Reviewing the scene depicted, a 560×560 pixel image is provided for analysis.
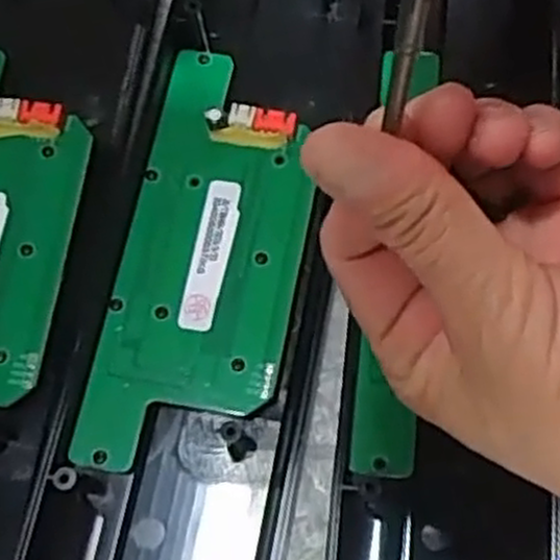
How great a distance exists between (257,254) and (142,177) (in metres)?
0.046

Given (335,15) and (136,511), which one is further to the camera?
(335,15)

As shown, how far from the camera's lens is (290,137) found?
10.38 inches

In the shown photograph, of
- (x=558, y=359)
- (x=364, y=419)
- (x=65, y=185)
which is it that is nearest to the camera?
(x=558, y=359)

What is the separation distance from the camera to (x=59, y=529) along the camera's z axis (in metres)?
0.234

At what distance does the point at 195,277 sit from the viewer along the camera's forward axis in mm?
253

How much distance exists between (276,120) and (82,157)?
0.064 metres

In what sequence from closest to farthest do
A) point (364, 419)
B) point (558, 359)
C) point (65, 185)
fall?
1. point (558, 359)
2. point (364, 419)
3. point (65, 185)

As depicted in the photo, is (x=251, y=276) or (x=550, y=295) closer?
(x=550, y=295)

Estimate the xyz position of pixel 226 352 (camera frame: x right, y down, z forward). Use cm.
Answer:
(-1.6, 2.2, 24.5)

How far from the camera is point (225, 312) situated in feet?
0.818

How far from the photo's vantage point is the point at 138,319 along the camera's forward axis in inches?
9.85

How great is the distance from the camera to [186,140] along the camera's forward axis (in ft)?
0.879

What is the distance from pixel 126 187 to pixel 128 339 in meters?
0.051

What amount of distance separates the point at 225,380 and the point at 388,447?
5.1cm

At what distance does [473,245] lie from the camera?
155mm

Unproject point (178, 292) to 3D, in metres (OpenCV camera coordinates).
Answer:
(-0.031, 0.004, 0.253)

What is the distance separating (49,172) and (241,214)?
0.063 metres

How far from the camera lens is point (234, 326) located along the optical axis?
0.813 ft

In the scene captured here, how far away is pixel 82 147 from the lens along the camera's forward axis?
269mm

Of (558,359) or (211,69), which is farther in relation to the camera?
(211,69)

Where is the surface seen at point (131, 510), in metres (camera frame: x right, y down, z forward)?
(-0.042, 0.067, 0.239)

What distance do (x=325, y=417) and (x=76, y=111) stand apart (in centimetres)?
13.3
